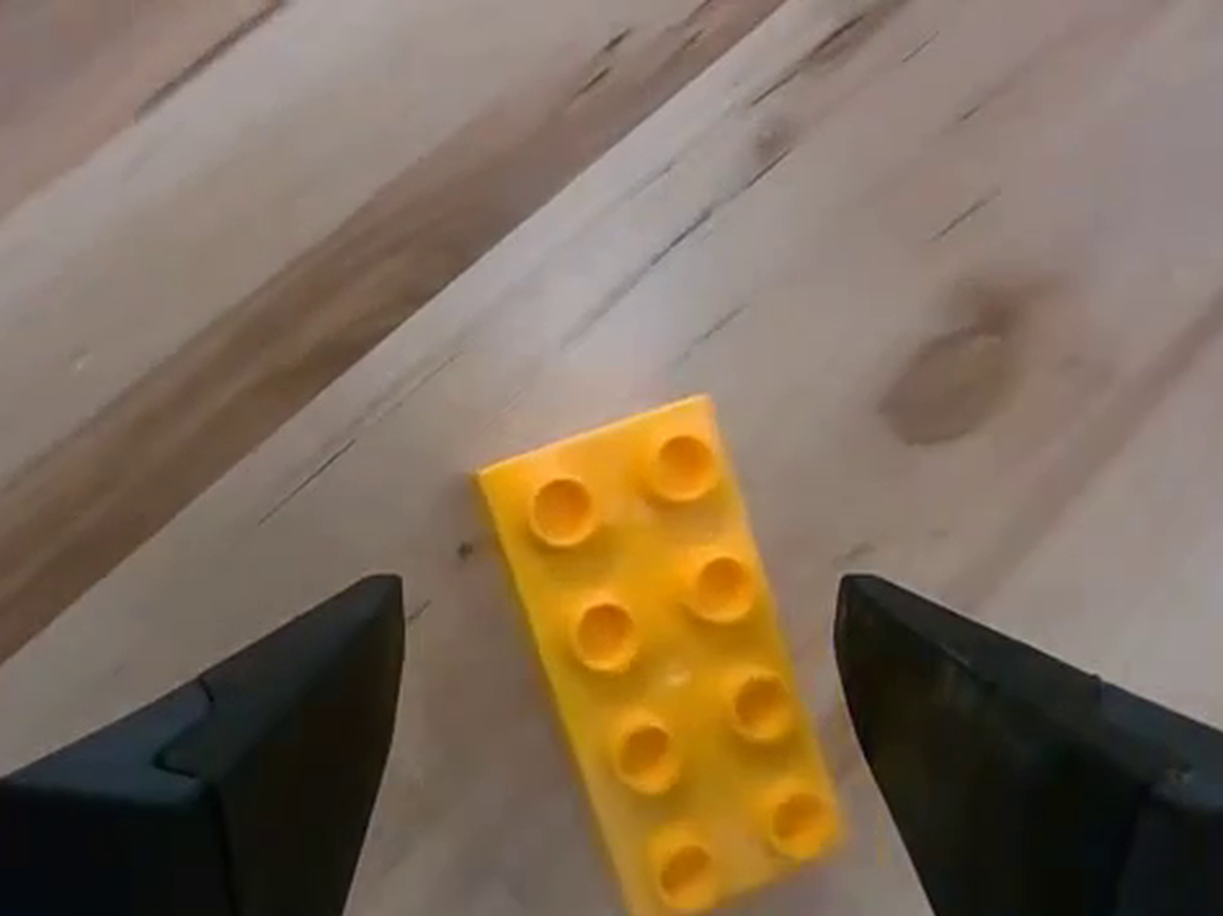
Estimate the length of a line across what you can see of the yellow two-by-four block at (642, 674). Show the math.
Actual span ≈ 3.1 cm
Edges: (556, 705), (778, 628)
Span in pixels = sqrt((778 - 556)^2 + (705 - 628)^2) = 235 px
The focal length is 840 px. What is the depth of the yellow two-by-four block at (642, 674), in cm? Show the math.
Distance from the camera = focal length * actual span / span in pixels = 840 * 3.1 / 235 = 11.1 cm
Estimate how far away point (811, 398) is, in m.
0.133
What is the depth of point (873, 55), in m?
0.137
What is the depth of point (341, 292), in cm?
11.8
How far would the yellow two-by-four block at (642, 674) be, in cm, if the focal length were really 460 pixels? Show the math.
Distance from the camera = focal length * actual span / span in pixels = 460 * 3.1 / 235 = 6.1 cm
